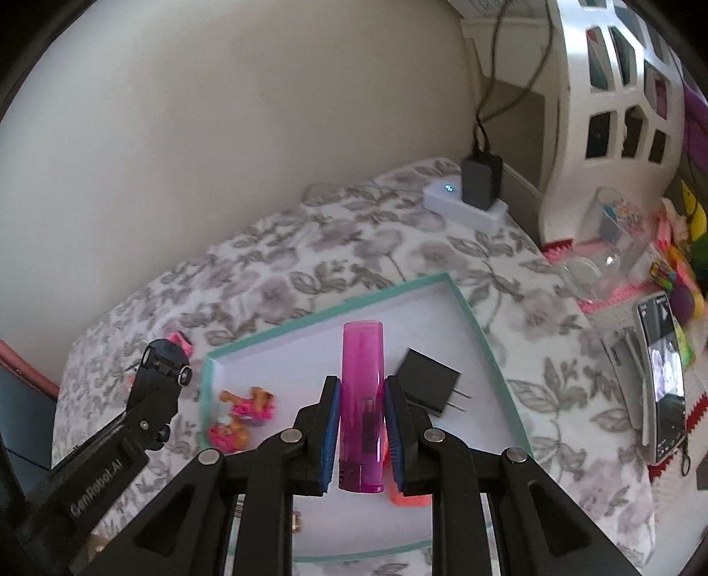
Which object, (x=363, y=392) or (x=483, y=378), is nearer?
(x=363, y=392)

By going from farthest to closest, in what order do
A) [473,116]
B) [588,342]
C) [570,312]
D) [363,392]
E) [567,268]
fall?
[473,116] > [567,268] > [570,312] > [588,342] > [363,392]

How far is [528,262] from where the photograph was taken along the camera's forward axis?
277mm

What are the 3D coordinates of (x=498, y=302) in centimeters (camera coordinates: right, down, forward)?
(14.7, -1.1, 26.1)

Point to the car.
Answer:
(180, 342)

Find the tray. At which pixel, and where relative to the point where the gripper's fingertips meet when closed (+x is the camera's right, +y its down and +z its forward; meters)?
(471, 319), offset (0.102, -0.030, 0.108)

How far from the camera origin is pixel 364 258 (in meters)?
0.343

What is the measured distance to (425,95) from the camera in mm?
368

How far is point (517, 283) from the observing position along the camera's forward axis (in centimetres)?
26.6

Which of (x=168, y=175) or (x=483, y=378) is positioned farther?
(x=168, y=175)

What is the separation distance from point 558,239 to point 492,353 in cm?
21.5

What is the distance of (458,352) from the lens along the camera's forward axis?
24.4 cm

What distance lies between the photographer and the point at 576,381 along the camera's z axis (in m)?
0.192

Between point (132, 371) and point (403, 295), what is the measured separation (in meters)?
0.406

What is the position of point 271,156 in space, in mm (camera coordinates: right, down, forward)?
(-157, -279, 414)

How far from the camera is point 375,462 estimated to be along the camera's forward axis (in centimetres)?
10.1

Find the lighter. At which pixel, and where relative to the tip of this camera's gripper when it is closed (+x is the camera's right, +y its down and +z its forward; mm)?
(359,399), offset (-1, 0, -19)

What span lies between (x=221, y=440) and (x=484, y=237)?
1.234ft

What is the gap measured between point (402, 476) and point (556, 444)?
0.671 ft

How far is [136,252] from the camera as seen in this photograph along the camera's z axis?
1.522 feet
